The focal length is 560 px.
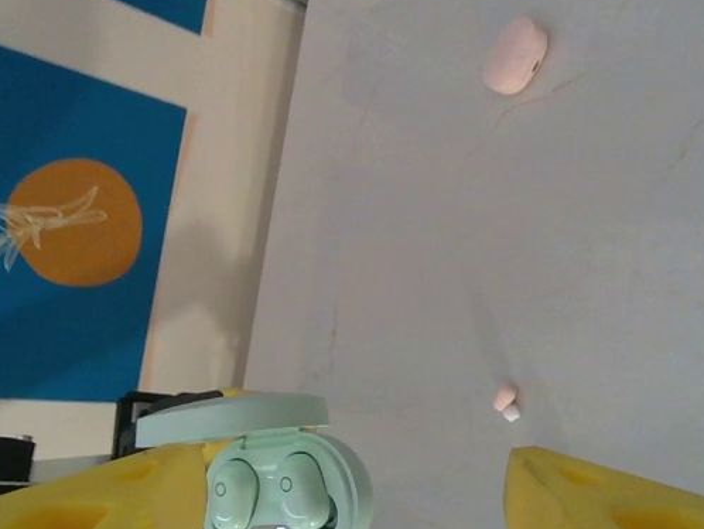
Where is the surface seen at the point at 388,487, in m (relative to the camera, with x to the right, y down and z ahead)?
(0.033, 0.206, 0.509)

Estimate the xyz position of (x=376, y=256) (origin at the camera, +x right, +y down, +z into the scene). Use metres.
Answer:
(0.026, -0.008, 0.584)

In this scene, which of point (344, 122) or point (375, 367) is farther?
point (344, 122)

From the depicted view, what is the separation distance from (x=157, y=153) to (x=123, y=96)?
0.272 ft

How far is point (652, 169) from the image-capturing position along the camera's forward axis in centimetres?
36.5

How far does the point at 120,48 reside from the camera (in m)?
0.730

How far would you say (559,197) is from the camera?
1.373 ft

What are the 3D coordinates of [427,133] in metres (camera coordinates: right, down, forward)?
(0.075, -0.130, 0.554)

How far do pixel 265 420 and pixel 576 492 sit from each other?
0.280 ft

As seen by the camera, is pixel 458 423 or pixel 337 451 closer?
pixel 337 451

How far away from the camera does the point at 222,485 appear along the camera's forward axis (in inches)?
6.59

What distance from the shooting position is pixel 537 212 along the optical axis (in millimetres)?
431

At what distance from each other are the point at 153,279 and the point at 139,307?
0.139 feet

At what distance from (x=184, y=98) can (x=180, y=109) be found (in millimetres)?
18

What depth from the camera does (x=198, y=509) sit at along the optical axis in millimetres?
90

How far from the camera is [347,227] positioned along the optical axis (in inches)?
25.14

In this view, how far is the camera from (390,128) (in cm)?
60.5

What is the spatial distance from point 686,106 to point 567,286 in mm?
138

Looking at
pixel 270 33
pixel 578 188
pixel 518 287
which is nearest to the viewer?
pixel 578 188

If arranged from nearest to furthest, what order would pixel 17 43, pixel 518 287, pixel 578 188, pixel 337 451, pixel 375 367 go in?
pixel 337 451
pixel 578 188
pixel 518 287
pixel 375 367
pixel 17 43

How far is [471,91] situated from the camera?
51.5cm

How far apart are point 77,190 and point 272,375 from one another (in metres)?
0.342

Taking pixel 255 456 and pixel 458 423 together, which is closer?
pixel 255 456
